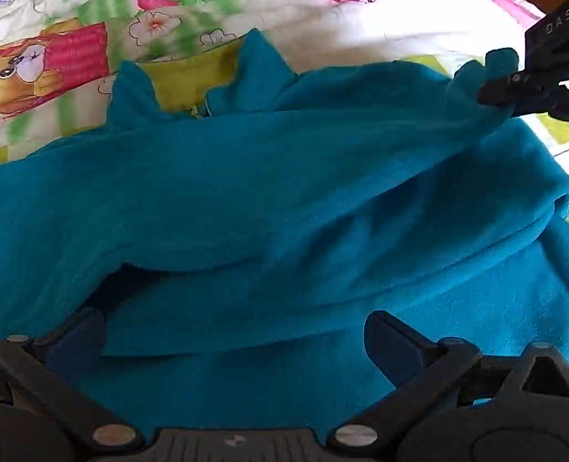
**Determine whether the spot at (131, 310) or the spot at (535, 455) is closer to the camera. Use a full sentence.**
Out of the spot at (131, 310) and the spot at (535, 455), closest to the camera is the spot at (535, 455).

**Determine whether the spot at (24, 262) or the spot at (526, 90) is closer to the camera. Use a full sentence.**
Out of the spot at (24, 262) and the spot at (526, 90), closest to the camera is the spot at (526, 90).

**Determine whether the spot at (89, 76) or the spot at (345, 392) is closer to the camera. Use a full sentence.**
Out of the spot at (89, 76) and the spot at (345, 392), closest to the camera is the spot at (345, 392).

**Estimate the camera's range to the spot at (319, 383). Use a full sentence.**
In camera coordinates, the spot at (319, 383) has a depth of 19.4 cm.

